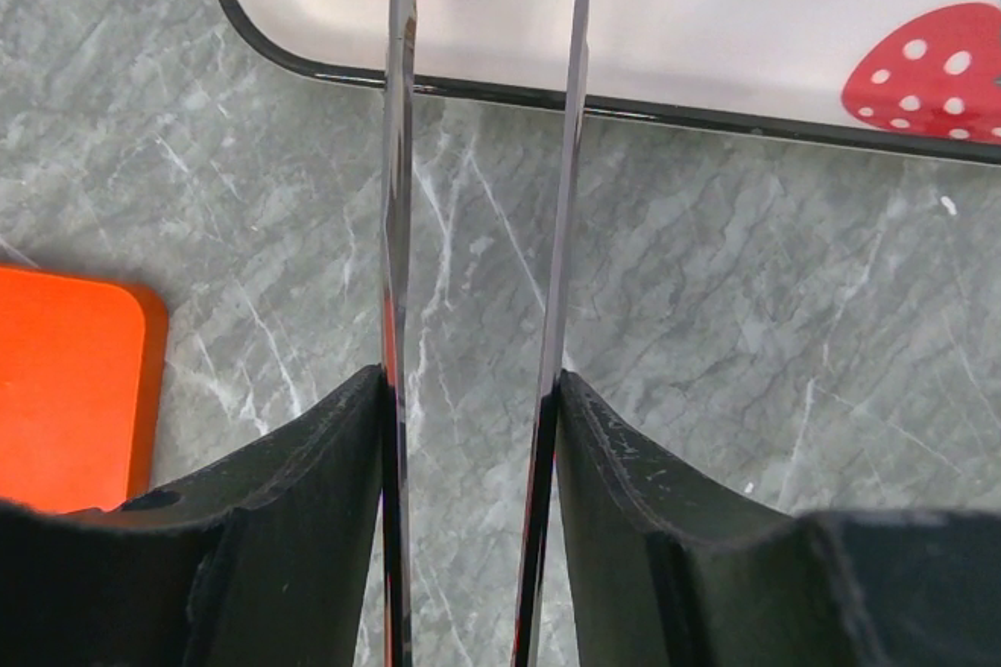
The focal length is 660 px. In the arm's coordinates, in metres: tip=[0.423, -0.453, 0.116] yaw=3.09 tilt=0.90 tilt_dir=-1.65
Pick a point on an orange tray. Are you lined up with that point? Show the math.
Orange tray: pixel (11, 356)
Where the gripper would land if lowered straight down: (476, 357)
Error right in the image ≈ -0.171 m
Error up in the image ≈ -0.001 m
Image right, in the arm's axes = (cos(yaw), sin(yaw)) = (cos(3.09), sin(3.09)) = (-0.999, 0.052)
Image up, in the arm's axes = (-sin(yaw), cos(yaw)) = (-0.052, -0.999)
Move = error right · image right + error up · image up = -0.171 · (-0.999, 0.052) + (-0.001) · (-0.052, -0.999) = (0.171, -0.008) m
Goal = tip + move = (0.423, -0.453) + (0.171, -0.008) = (0.594, -0.461) m
Distance to move = √(0.171² + (-0.008)²) = 0.171 m
Lined up (within 0.02 m)? 0.171 ≥ 0.02, so no
